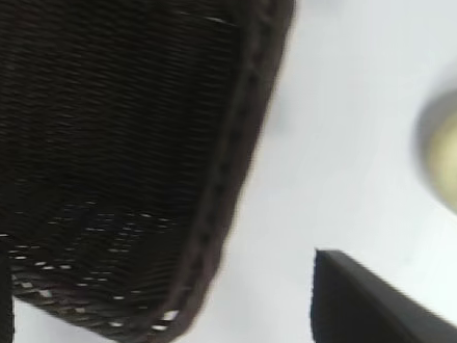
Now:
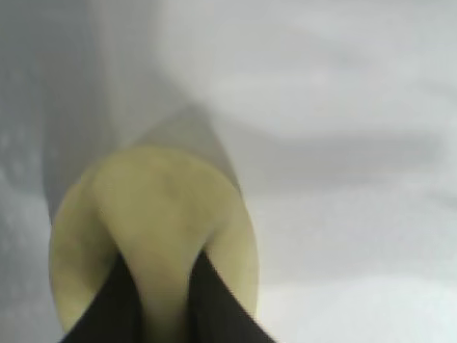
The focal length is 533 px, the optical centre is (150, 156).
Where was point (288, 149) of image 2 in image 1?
out of view
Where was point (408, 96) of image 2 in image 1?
out of view
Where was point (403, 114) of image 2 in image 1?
out of view
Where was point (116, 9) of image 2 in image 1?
out of view
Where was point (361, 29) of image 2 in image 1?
out of view
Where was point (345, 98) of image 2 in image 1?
out of view
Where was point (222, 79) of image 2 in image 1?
out of view
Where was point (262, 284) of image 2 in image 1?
out of view
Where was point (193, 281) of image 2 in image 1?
on the gripper
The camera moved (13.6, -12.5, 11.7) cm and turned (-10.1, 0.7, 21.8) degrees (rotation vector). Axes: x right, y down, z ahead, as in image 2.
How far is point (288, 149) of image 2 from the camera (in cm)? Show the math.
Match in image 1: out of view, so can't triangulate
Estimated depth ≈ 12.2 cm
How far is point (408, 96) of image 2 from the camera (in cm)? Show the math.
Match in image 1: out of view, so can't triangulate
Estimated depth ≈ 11.2 cm
